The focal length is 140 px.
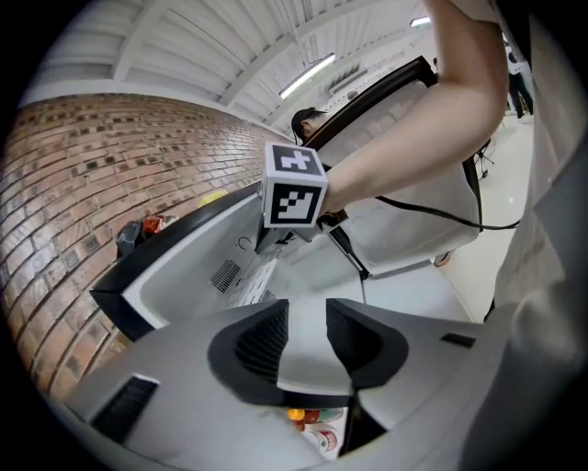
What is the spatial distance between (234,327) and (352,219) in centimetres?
36.5

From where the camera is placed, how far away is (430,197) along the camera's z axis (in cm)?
25.1

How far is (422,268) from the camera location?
353 millimetres

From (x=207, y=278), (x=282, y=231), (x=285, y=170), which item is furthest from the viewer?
(x=207, y=278)

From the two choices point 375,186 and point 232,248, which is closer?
point 375,186

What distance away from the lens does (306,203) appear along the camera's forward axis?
0.146 metres

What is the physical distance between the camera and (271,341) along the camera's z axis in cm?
8.2

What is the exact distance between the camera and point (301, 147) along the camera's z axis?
151mm

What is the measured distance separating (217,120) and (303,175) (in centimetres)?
157.3

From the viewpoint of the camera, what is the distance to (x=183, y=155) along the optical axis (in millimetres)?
541

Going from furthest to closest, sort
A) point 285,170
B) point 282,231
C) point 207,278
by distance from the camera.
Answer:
point 207,278 → point 282,231 → point 285,170

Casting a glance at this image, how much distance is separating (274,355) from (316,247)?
0.376m

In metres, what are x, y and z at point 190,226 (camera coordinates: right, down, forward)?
(-0.122, -0.007, 0.128)

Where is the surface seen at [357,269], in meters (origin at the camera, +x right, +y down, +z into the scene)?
(0.200, 0.132, 0.472)

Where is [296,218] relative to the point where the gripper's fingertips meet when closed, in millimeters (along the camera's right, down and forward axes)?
(-15, -70, 47)

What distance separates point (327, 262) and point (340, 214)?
0.926 ft

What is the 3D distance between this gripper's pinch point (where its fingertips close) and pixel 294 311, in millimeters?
386

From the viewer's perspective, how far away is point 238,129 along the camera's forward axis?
1.257 m

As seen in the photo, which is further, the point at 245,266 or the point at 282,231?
the point at 245,266

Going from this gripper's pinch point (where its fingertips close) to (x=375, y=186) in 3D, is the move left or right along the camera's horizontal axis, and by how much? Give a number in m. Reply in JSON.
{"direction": "right", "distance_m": 0.086}

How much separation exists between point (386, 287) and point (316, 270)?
0.817 feet

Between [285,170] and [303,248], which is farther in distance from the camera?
[303,248]

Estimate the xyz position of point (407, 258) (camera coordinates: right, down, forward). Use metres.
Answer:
(0.306, 0.072, 0.346)

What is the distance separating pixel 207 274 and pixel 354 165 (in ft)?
1.243

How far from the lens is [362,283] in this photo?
47.1 cm

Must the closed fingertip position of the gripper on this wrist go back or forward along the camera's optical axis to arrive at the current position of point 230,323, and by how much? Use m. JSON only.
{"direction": "back", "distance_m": 0.047}

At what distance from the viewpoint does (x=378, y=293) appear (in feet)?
1.334
